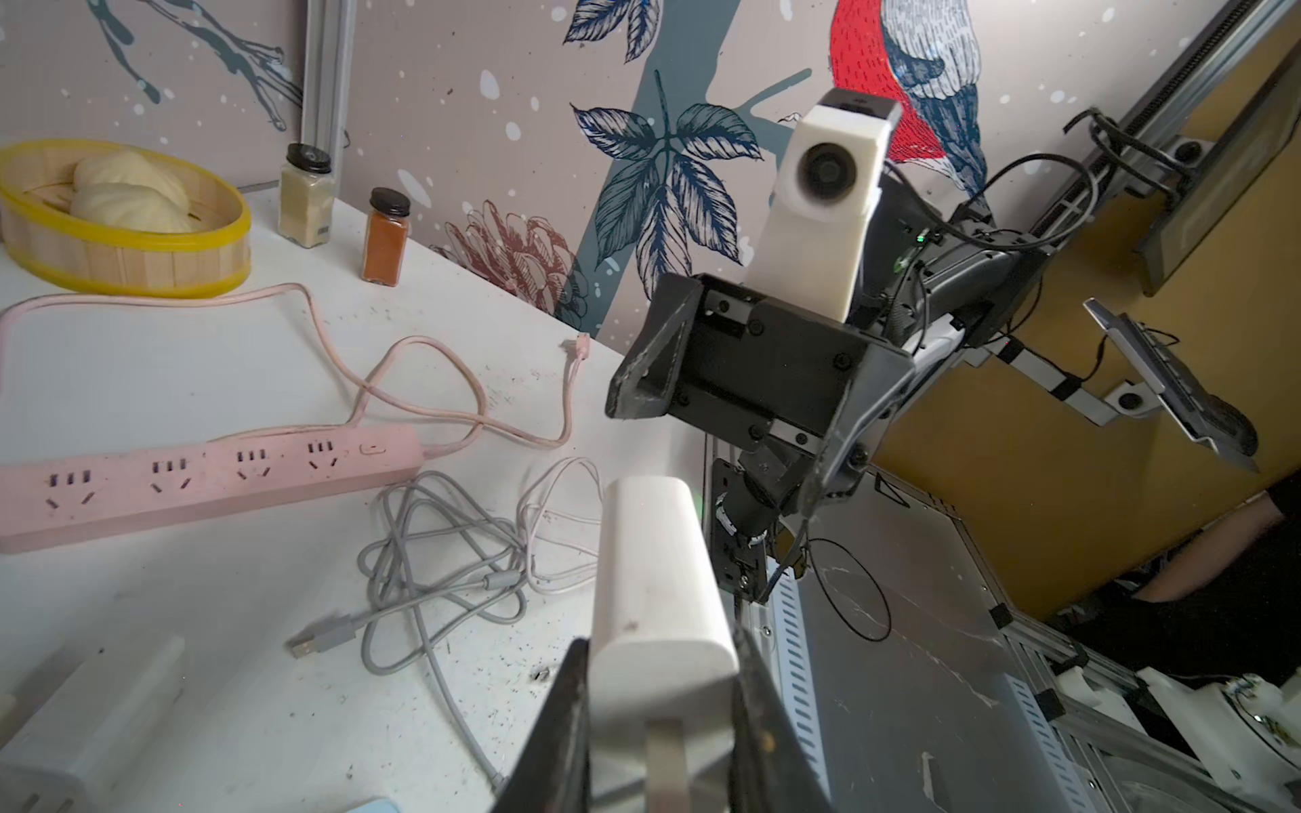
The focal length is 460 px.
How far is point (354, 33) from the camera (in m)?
0.656
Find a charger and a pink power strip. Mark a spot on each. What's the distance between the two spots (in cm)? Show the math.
Charger: at (137, 681), depth ≈ 21.6 cm
Pink power strip: at (314, 464), depth ≈ 35.6 cm
Offset across the image ≈ 8.0 cm
Depth offset = 35.6 − 21.6 = 14.0 cm
Straight-line distance = √(offset across the image² + depth offset²) = √(8.0² + 14.0²) = 16.1 cm
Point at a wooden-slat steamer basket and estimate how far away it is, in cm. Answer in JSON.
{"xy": [124, 252], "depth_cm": 39.3}
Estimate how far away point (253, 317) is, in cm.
46.8
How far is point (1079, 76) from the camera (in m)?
0.572
